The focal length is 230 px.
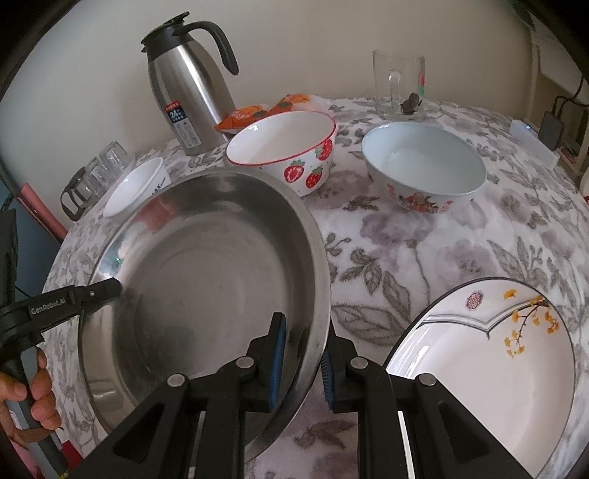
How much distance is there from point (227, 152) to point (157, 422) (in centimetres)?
22.1

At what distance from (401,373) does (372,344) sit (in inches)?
1.32

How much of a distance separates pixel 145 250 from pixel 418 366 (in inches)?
10.01

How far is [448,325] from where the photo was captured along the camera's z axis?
120 millimetres

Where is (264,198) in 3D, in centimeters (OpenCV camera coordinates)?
(-2.5, -4.4, 15.7)

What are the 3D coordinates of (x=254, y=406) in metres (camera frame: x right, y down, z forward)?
(-0.015, 0.050, 0.065)

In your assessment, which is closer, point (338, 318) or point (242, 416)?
point (242, 416)

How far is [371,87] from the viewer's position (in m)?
0.355

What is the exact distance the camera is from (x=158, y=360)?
5.76 inches

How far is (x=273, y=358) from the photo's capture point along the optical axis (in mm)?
82

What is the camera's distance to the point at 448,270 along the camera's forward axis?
15.0cm

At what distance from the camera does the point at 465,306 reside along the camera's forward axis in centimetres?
11.8

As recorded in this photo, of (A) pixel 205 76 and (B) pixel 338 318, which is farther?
(A) pixel 205 76

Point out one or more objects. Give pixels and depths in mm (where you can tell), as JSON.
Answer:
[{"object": "wide steel basin", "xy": [206, 287], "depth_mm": 165}, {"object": "strawberry bowl", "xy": [284, 144], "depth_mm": 251}, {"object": "pale blue bowl", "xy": [423, 162], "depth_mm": 185}, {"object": "small white bowl", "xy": [136, 184], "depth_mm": 282}, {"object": "steel thermos jug", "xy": [188, 92], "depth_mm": 254}, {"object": "glass mug", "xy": [399, 87]}]

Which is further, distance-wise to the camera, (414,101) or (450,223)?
(414,101)

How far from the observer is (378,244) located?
0.177 meters

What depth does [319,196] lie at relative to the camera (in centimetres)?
21.9

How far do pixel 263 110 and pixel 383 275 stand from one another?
1.056 feet
